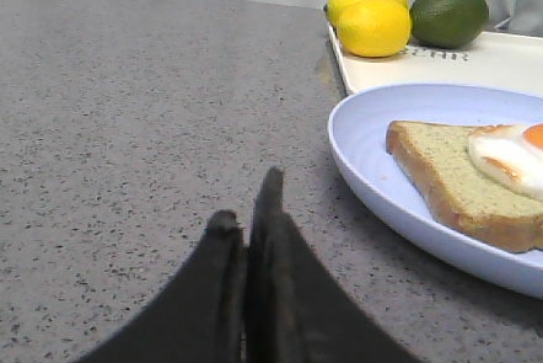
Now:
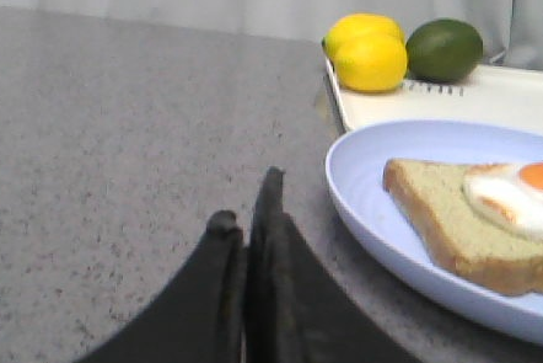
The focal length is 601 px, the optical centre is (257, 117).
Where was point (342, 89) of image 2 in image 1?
[344, 54]
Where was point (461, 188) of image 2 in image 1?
[465, 149]
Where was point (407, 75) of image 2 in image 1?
[410, 41]
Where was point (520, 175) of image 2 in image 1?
[525, 136]
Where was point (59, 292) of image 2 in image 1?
[59, 248]
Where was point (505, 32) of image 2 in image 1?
[510, 0]
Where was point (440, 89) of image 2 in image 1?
[444, 54]
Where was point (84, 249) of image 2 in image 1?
[84, 207]
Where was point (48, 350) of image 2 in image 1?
[49, 303]
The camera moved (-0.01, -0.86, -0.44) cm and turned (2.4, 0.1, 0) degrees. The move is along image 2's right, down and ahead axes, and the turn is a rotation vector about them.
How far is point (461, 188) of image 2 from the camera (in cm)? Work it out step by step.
In image 1: (465, 149)
Lens distortion: small
With the camera's turn undone = (465, 149) rotated by (-2.4, -0.1, 0) degrees = (464, 174)
Shift in y = 174 - 188 = -14 px
Pixels from centre = 174 - 117 = 57 px
Depth = (focal length * move down - pixels from centre * move ahead) / shift = (601 * (-0.86) - 57 * (-0.44)) / (-14) = (-516.86 - (-25.08)) / (-14) = -491.78 / (-14) = 35.1 cm
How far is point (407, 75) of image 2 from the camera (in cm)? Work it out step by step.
In image 1: (410, 41)
Lens distortion: small
With the camera's turn undone = (410, 41) rotated by (-2.4, -0.1, 0) degrees = (408, 66)
Shift in y = 66 - 75 = -9 px, too small to triangulate
Estimated depth: about 66.0 cm
